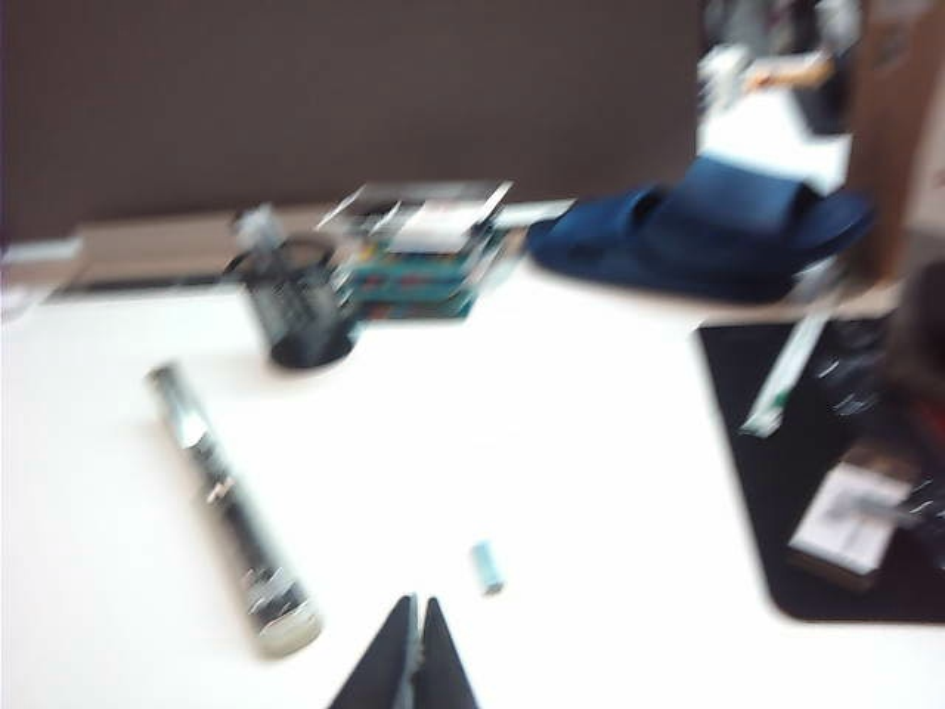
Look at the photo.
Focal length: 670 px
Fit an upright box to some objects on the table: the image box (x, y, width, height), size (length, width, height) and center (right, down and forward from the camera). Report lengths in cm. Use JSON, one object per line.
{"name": "cylindrical tube", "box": [149, 365, 173, 289], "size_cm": [28.2, 3.1, 4.0], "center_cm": [-17.0, 8.8, 46.0]}

